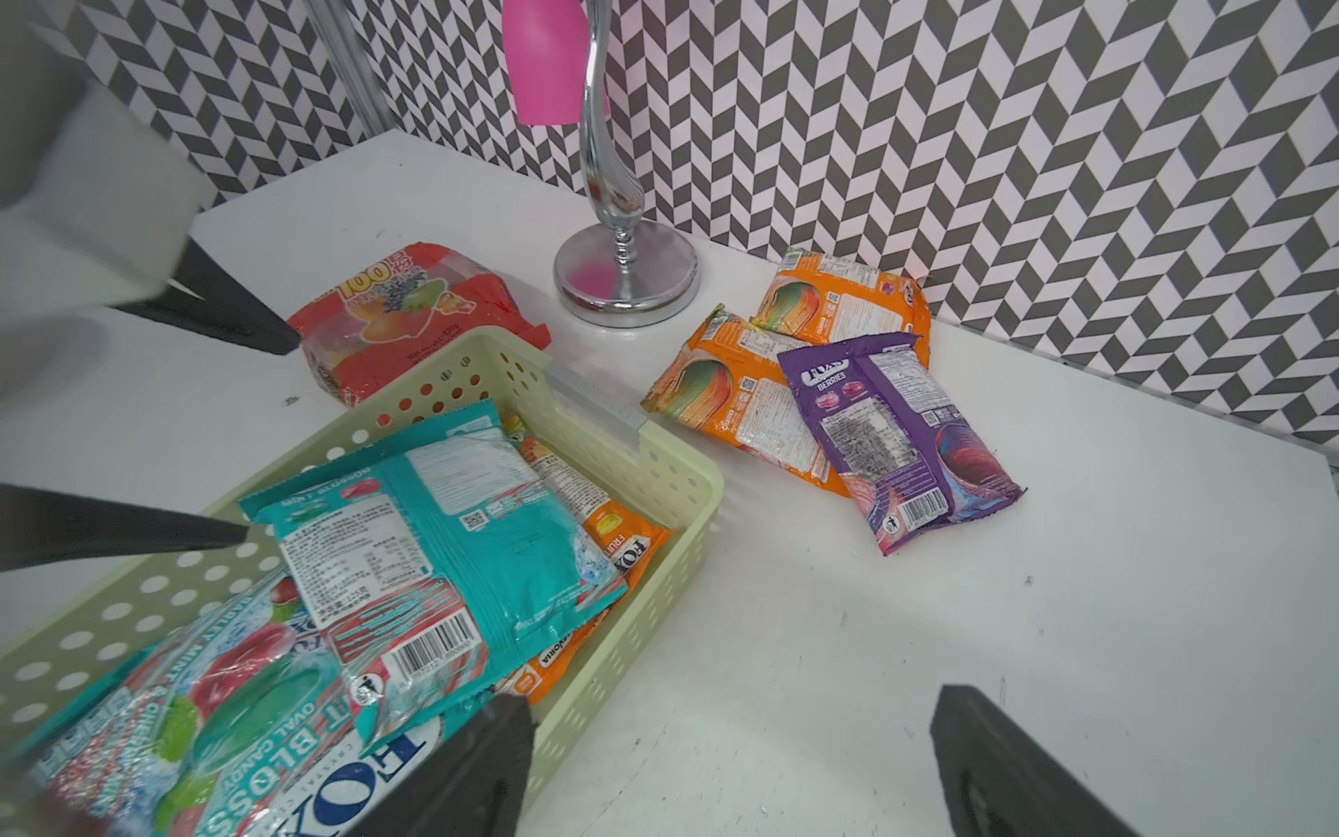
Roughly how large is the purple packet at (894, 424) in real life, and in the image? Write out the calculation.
Real size ≈ 15.7 cm
Opposite edges: (845, 341), (953, 523)
Size in pixels = sqrt((953 - 845)^2 + (523 - 341)^2) = 212 px
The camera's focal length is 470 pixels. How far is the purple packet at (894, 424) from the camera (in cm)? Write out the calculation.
Distance from the camera = focal length * real size / size in pixels = 470 * 15.7 / 212 = 34.8 cm
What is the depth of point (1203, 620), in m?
0.312
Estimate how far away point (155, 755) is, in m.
0.200
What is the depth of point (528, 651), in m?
0.258
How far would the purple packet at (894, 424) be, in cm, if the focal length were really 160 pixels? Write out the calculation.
Distance from the camera = focal length * real size / size in pixels = 160 * 15.7 / 212 = 11.8 cm
